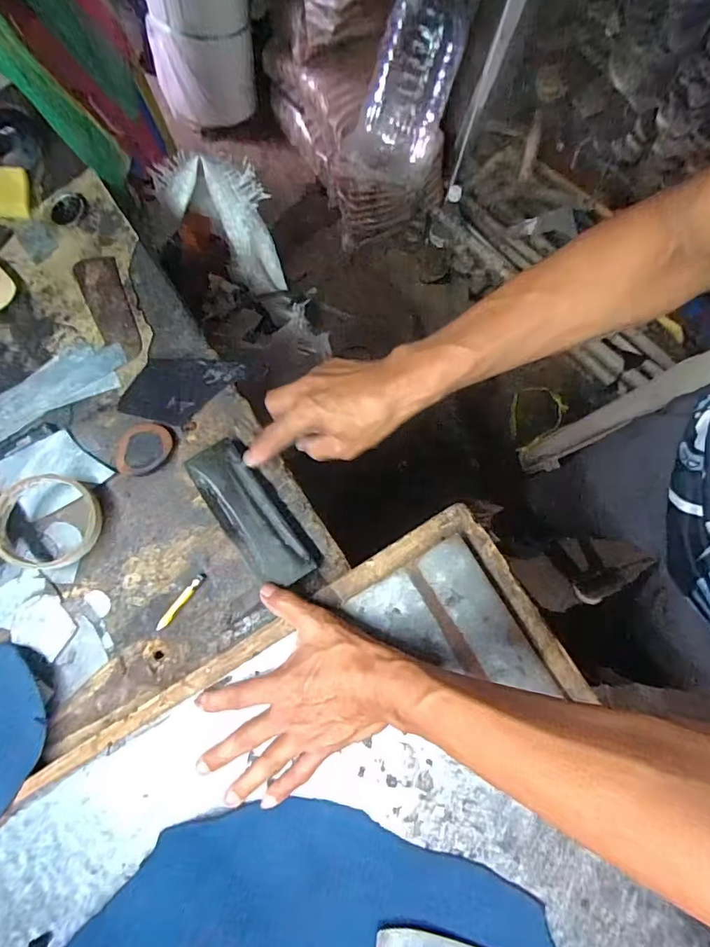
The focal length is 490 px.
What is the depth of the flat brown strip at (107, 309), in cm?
53.6
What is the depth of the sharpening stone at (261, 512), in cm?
44.8
